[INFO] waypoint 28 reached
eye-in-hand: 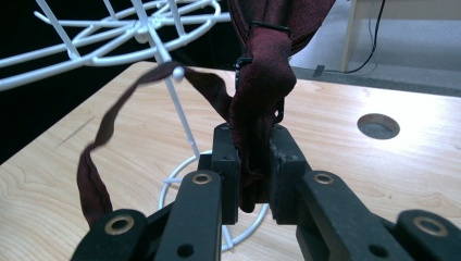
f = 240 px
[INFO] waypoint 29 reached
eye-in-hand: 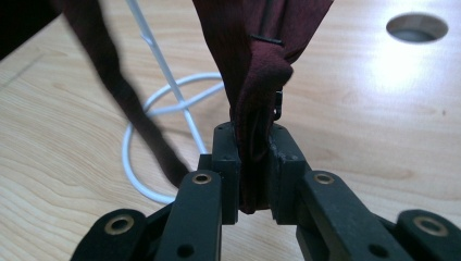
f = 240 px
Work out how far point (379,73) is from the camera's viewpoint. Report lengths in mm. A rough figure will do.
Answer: 205mm
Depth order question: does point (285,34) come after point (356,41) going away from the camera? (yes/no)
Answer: no
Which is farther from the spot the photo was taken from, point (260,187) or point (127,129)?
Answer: point (127,129)
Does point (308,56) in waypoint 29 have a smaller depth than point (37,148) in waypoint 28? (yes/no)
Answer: yes
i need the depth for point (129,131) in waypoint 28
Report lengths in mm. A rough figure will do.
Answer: 410mm
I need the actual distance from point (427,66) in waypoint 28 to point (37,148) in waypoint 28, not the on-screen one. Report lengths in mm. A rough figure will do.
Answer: 1850mm
